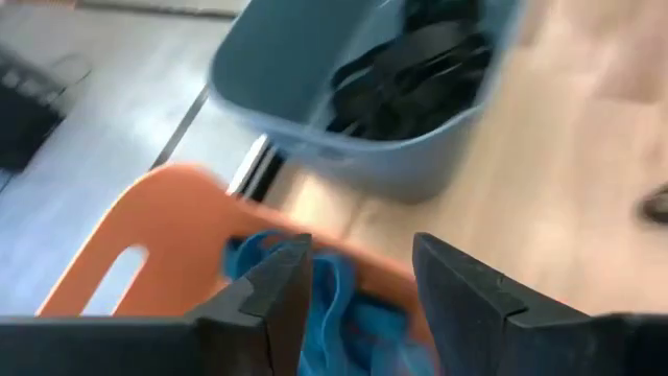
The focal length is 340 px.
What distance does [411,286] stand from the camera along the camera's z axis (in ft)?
0.645

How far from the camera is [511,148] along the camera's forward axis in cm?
26.8

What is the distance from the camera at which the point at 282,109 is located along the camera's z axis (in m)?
0.305

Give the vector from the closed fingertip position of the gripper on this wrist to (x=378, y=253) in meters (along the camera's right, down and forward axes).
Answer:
(0.023, 0.030, 0.157)

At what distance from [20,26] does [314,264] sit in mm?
4253

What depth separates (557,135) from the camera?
0.855ft

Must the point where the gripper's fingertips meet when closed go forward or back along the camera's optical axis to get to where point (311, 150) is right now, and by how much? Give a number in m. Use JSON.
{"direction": "forward", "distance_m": 0.111}

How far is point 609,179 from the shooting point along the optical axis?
237 millimetres

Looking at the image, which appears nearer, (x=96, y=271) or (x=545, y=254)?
(x=96, y=271)

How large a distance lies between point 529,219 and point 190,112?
71.94 inches

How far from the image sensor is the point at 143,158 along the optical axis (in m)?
1.738

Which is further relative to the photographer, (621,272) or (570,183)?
(570,183)

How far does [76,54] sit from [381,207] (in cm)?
310.2

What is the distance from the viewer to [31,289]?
5.268 feet

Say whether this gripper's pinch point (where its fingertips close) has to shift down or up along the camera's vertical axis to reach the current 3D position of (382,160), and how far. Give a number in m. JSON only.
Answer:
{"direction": "up", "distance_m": 0.036}

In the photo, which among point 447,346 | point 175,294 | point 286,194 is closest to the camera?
point 447,346

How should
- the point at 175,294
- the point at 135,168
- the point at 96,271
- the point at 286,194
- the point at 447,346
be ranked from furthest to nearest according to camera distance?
1. the point at 135,168
2. the point at 286,194
3. the point at 175,294
4. the point at 96,271
5. the point at 447,346

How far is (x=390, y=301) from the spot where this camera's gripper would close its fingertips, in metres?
0.134

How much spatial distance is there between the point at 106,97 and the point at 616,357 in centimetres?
259.1

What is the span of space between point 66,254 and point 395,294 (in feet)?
6.470

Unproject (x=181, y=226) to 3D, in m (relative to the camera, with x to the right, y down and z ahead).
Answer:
(-0.110, 0.025, 0.238)

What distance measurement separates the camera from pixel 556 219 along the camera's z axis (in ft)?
0.776

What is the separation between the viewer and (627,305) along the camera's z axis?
20.4 cm

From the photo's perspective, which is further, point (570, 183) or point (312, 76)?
point (312, 76)

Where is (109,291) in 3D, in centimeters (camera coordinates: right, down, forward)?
(-15.5, 6.9, 22.8)

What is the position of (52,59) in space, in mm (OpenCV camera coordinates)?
(-2172, -1012, 2562)

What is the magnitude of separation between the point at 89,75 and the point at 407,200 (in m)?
2.778
